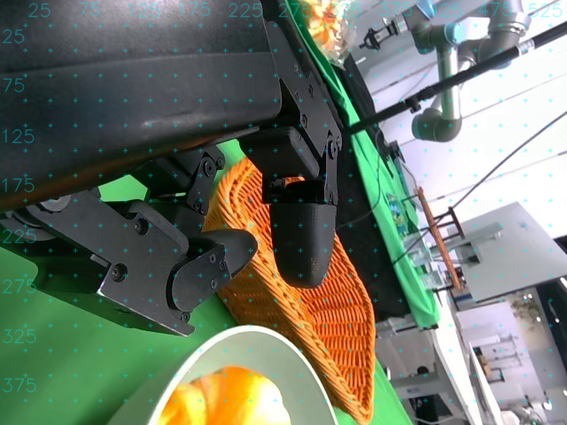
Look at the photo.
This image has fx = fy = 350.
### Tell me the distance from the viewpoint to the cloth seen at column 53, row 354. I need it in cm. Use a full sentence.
The cloth seen at column 53, row 354 is at a depth of 20.7 centimetres.

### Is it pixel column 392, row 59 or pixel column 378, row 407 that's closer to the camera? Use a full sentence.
Looking at pixel column 392, row 59 and pixel column 378, row 407, what sits nearer the lens is pixel column 378, row 407.

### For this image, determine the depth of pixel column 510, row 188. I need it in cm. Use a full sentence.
The estimated depth of pixel column 510, row 188 from the camera is 168.3 centimetres.

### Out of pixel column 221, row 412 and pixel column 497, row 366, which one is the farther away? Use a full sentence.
Between pixel column 221, row 412 and pixel column 497, row 366, the object deeper in the scene is pixel column 497, row 366.

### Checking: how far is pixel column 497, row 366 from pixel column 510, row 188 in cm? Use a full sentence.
A straight line from pixel column 497, row 366 to pixel column 510, row 188 would be 534.7 centimetres long.

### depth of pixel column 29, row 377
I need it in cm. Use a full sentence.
Pixel column 29, row 377 sits 19.2 centimetres from the camera.

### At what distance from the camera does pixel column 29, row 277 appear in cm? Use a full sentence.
From the viewpoint of this photo, pixel column 29, row 277 is 21.0 centimetres away.

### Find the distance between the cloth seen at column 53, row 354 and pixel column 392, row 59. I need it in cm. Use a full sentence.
The distance separating the cloth seen at column 53, row 354 and pixel column 392, row 59 is roughly 149.8 centimetres.

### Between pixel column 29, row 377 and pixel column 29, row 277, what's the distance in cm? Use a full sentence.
The segment joining pixel column 29, row 377 and pixel column 29, row 277 has a length of 5.8 centimetres.

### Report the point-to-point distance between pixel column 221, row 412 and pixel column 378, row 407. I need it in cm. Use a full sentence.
A string stretched from pixel column 221, row 412 to pixel column 378, row 407 would measure 48.7 centimetres.

